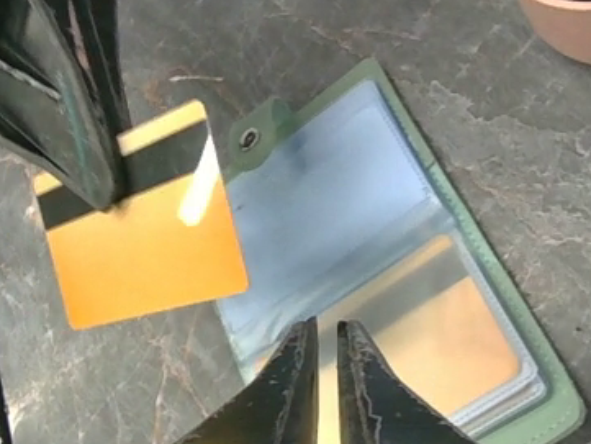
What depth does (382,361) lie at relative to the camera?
0.380ft

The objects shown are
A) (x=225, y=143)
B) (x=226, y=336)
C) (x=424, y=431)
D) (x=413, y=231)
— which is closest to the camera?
(x=424, y=431)

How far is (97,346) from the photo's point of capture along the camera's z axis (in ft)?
1.043

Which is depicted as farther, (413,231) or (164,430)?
(164,430)

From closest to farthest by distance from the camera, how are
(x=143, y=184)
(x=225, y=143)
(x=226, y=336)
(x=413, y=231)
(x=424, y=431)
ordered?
(x=424, y=431) → (x=143, y=184) → (x=413, y=231) → (x=226, y=336) → (x=225, y=143)

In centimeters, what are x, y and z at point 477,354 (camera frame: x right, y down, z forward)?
(5.5, 4.0, 21.1)

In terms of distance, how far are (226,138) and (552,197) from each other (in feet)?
0.476

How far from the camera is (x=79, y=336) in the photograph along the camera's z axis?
0.326m

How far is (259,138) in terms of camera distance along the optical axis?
0.293 meters

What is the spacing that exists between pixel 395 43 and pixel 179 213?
124 millimetres

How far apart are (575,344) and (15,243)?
0.285 meters

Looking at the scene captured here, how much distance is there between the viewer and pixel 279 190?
27.8cm

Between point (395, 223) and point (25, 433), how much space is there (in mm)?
203

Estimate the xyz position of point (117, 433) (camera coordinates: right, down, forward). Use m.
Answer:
(-0.074, 0.088, 0.295)

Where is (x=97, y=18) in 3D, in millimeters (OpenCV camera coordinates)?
(-61, -63, 226)

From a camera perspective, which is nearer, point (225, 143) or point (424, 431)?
point (424, 431)

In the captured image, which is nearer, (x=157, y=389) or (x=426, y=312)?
(x=426, y=312)

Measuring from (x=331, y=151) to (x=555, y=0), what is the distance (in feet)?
0.325

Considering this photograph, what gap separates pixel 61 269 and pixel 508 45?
174mm

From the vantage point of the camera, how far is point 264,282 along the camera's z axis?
266 millimetres

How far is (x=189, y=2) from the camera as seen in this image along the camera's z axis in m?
0.357

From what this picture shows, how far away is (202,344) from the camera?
28.5cm

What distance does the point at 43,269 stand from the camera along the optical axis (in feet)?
1.168
